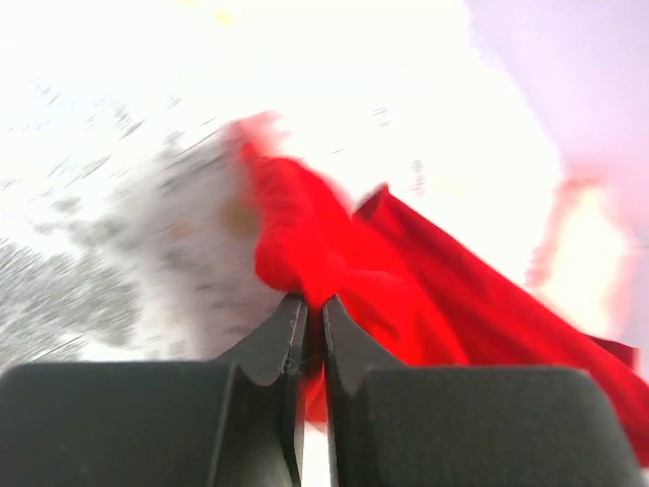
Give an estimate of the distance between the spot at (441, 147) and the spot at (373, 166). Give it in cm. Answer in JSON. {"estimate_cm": 12.8}
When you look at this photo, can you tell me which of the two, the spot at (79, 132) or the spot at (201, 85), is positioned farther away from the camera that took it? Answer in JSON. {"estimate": "spot at (201, 85)"}
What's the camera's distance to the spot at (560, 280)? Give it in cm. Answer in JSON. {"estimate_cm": 64.9}
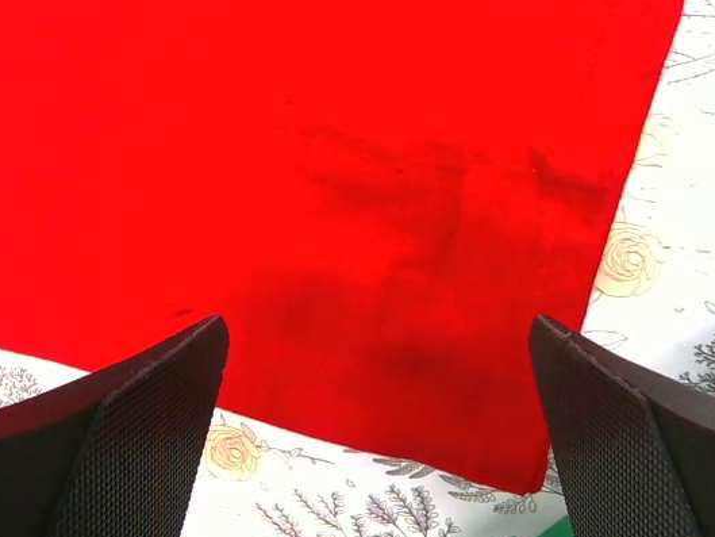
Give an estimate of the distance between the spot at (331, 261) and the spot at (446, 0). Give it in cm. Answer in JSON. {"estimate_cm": 9.7}
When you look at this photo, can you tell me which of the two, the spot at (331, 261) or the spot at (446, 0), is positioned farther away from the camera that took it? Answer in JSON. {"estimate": "spot at (331, 261)"}
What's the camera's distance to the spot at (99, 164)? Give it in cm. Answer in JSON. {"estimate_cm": 20.8}
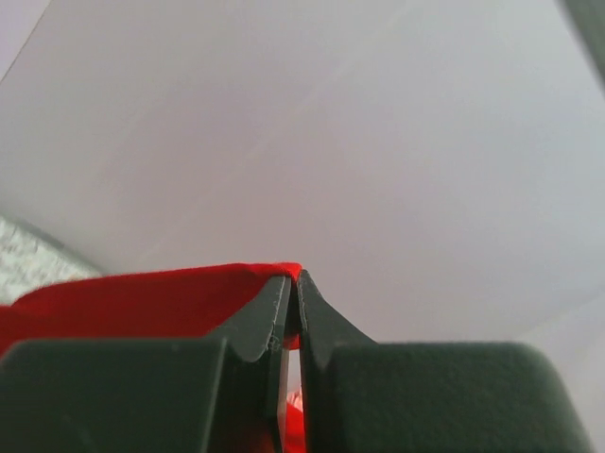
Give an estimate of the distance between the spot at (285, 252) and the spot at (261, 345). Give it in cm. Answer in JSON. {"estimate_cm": 75.3}
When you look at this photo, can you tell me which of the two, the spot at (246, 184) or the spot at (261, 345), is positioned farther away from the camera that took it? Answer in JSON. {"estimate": "spot at (246, 184)"}
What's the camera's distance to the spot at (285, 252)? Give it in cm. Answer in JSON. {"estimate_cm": 82.5}
